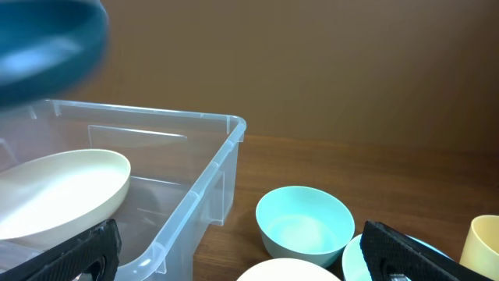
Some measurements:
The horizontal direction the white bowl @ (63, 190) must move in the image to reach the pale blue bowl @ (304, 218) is right.
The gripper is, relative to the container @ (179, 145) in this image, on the right.
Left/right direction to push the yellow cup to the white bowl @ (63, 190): left.
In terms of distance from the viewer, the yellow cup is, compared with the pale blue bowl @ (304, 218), closer.
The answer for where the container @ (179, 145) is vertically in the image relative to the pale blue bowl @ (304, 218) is up.
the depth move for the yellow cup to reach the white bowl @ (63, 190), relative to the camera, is farther
